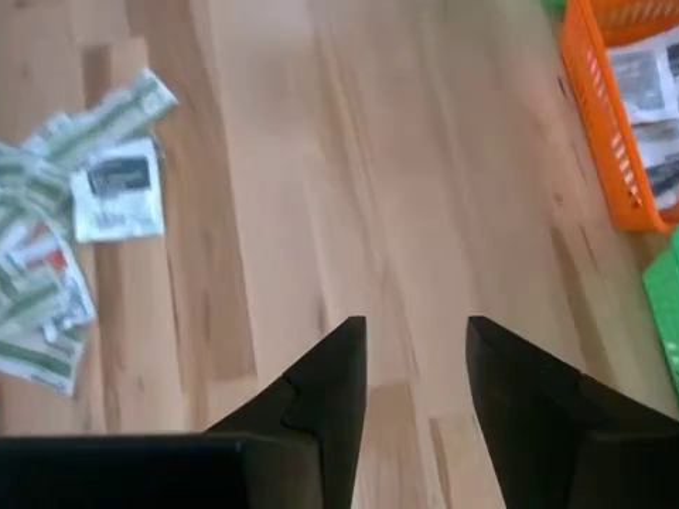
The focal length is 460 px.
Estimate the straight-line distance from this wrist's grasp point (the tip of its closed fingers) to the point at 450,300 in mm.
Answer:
152

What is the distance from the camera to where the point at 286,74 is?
0.294m

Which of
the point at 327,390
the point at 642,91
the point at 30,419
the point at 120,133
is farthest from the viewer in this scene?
the point at 120,133

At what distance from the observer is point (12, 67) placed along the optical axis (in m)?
0.317

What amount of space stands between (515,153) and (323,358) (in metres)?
0.228

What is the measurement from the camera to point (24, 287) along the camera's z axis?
0.922ft

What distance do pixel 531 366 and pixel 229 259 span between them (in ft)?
0.727

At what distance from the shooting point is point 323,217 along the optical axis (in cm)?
27.2

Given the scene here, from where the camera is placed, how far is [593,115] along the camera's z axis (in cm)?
24.4

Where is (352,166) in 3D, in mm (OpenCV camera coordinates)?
(9, -53, 277)

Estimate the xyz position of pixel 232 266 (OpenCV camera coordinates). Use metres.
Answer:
(-0.061, 0.007, 0.273)

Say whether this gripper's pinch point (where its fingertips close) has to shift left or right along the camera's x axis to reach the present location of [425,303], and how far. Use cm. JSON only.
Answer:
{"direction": "right", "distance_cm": 2.8}

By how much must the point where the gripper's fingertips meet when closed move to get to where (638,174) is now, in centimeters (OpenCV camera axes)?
(12.1, -5.6, 9.6)

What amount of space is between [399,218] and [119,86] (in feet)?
0.655

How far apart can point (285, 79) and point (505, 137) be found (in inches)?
5.60

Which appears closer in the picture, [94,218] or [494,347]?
[494,347]

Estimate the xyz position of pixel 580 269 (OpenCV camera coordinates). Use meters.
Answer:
(0.136, 0.008, 0.248)

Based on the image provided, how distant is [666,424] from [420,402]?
199 millimetres

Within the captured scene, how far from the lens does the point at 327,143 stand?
28.1 centimetres

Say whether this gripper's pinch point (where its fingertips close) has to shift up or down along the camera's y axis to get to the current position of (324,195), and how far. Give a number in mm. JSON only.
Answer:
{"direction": "up", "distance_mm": 53}

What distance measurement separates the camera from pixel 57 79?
0.312 metres

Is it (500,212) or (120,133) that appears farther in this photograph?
(120,133)

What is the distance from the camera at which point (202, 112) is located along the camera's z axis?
0.295 m

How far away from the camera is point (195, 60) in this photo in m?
0.304

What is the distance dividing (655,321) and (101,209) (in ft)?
1.064

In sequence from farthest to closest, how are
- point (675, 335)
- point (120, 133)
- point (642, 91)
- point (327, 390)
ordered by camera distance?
point (120, 133), point (642, 91), point (675, 335), point (327, 390)

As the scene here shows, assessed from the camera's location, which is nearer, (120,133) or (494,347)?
(494,347)
